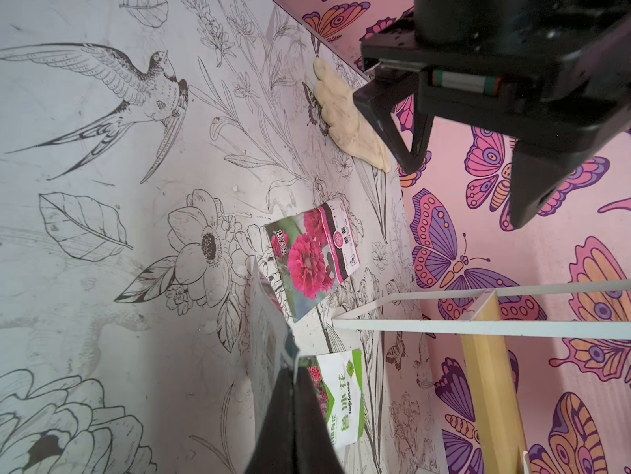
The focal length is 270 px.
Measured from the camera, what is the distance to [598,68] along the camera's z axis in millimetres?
99

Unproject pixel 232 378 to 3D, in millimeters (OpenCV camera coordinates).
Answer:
(-76, 118, 235)

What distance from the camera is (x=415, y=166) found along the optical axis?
0.22 meters

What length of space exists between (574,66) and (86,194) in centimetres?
25.2

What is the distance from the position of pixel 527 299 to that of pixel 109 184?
68.8 centimetres

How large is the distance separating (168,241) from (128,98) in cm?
11.1

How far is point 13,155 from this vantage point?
0.14 m

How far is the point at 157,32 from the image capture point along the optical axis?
0.743 ft

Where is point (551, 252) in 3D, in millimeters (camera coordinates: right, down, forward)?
(432, 26, 532)

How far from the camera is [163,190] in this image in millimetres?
211

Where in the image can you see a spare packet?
(268, 328)

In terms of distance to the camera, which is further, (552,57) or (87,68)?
(87,68)

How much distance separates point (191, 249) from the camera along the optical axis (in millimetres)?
222

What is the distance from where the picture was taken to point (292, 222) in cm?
32.6

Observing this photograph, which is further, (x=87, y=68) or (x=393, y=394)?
(x=393, y=394)

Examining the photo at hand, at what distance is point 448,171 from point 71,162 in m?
0.66

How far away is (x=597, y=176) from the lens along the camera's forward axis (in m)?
0.49

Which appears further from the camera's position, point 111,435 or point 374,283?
point 374,283
